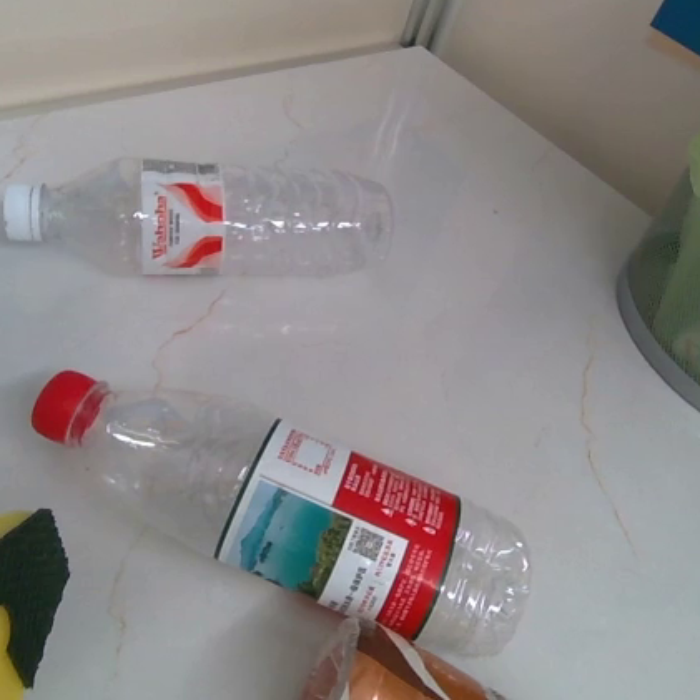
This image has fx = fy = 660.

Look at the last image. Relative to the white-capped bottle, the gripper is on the right.
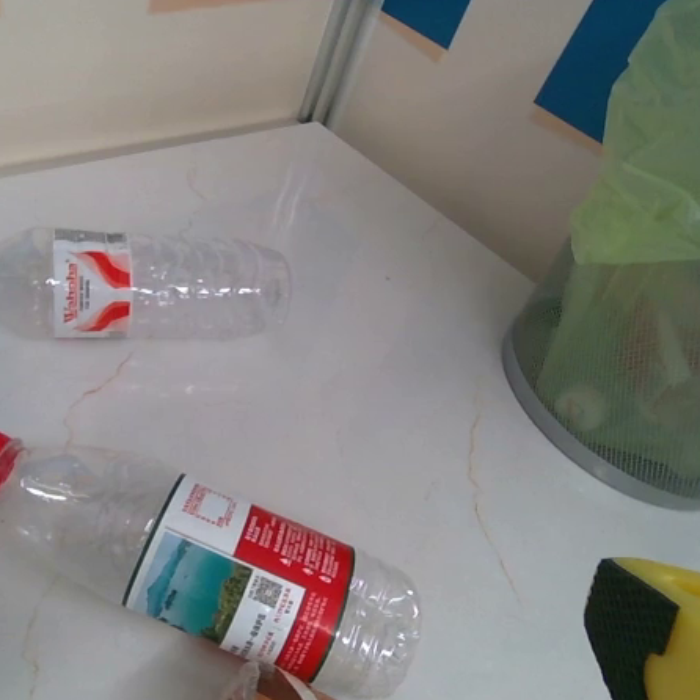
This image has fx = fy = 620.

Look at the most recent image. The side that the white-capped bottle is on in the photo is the left.
